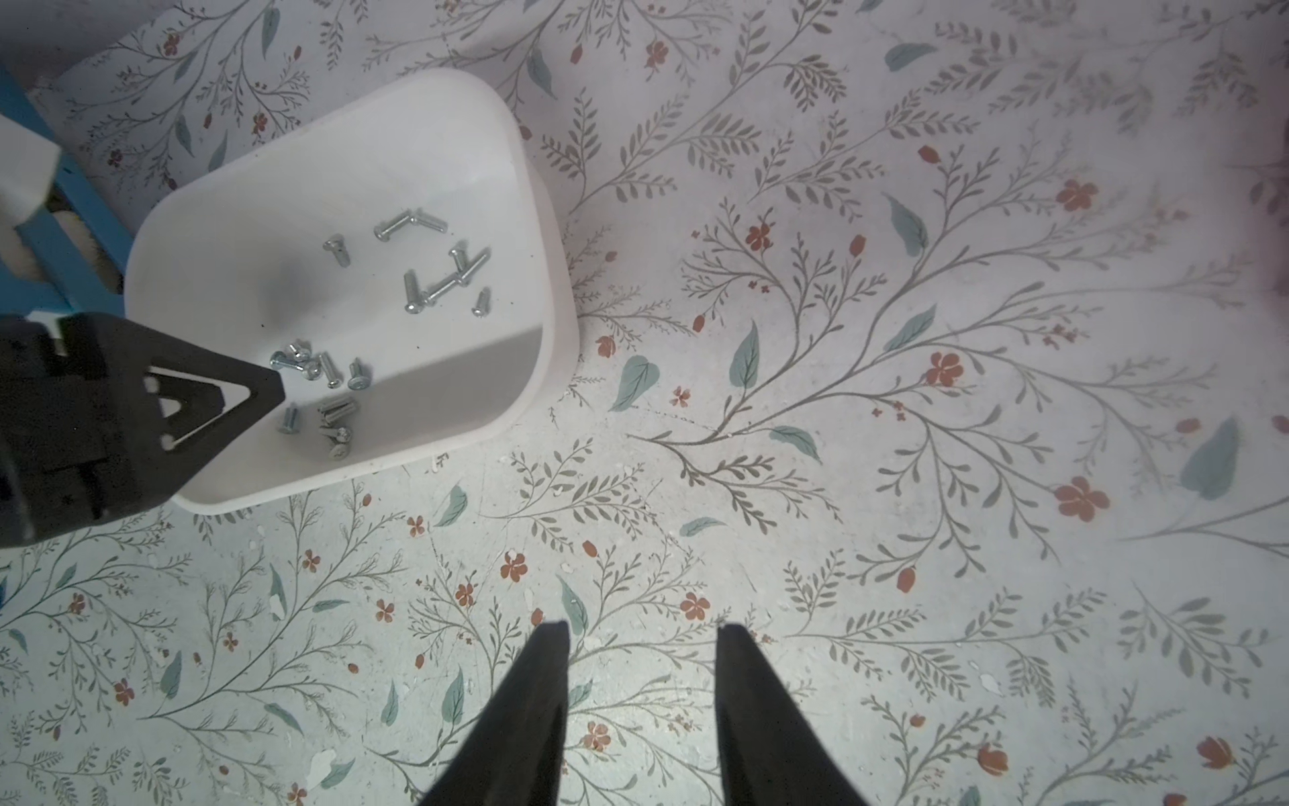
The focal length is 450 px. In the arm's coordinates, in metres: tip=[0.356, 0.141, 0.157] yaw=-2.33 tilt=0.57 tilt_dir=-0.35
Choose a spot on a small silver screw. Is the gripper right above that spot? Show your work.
Small silver screw: at (360, 379)
Spot straight below the gripper: (711, 515)
Gap right in the image ≈ -0.215 m
Gap up in the image ≈ 0.069 m
Image right, in the arm's axes = (cos(yaw), sin(yaw)) = (cos(-2.33), sin(-2.33)) = (-0.688, -0.725)
Image up, in the arm's axes = (-sin(yaw), cos(yaw)) = (0.725, -0.688)
Move = gap right × image right + gap up × image up = -0.215 × (-0.688, -0.725) + 0.069 × (0.725, -0.688) = (0.198, 0.108) m
New position = tip + move = (0.356, 0.141) + (0.198, 0.108) = (0.554, 0.249) m
Length of the move = √(0.198² + 0.108²) = 0.226 m
Lined up (within 0.02 m)? 0.226 ≥ 0.02, so no
